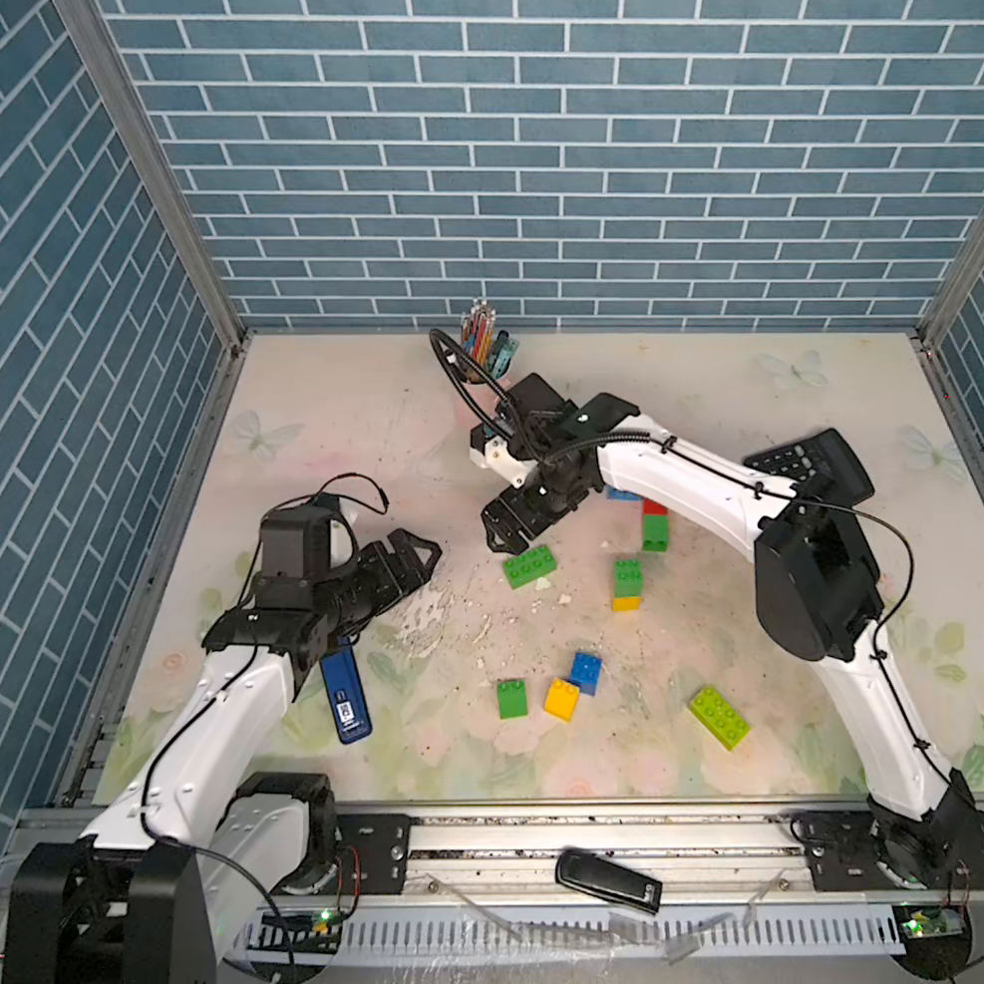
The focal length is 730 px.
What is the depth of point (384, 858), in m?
0.744
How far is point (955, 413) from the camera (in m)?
1.199
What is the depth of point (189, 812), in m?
0.447
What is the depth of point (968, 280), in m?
1.178
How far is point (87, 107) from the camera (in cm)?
89.6
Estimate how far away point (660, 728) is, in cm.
83.8
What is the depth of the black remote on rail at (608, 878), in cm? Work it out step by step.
Real span ~ 10.6 cm
Opposite edges: (555, 859), (661, 898)
Apparent span = sqrt((661 - 555)**2 + (898 - 859)**2) = 113 px
Depth = focal length * real span / apparent span = 730 * 10.6 / 113 = 68.5 cm
